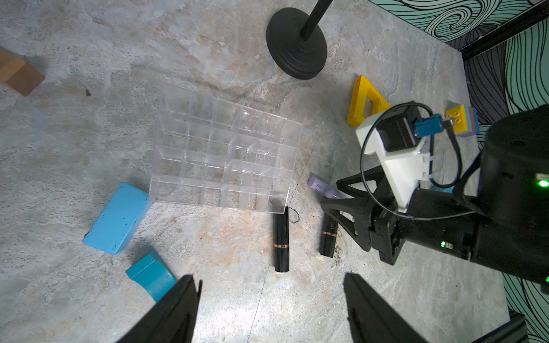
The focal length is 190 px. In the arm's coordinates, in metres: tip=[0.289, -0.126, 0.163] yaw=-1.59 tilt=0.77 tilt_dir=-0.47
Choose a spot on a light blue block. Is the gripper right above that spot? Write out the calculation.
Light blue block: at (119, 217)
Going straight down, the gripper lands at: (221, 244)
Offset right in the image ≈ -0.098 m
Offset up in the image ≈ 0.029 m
Image right, in the arm's axes = (cos(yaw), sin(yaw)) = (cos(-1.59), sin(-1.59)) = (-0.019, -1.000)
Image up, in the arm's axes = (-sin(yaw), cos(yaw)) = (1.000, -0.019)
Move = offset right · image right + offset up · image up = -0.098 · (-0.019, -1.000) + 0.029 · (1.000, -0.019) = (0.031, 0.097) m
Goal = tip + move = (0.289, -0.126) + (0.031, 0.097) = (0.320, -0.029) m
Length of the move = √(0.031² + 0.097²) = 0.102 m
Lined up (within 0.02 m)? 0.102 ≥ 0.02, so no
